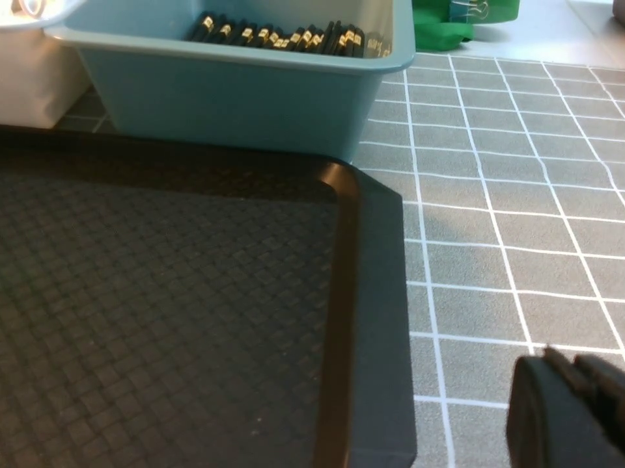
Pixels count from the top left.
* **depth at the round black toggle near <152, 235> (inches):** not visible
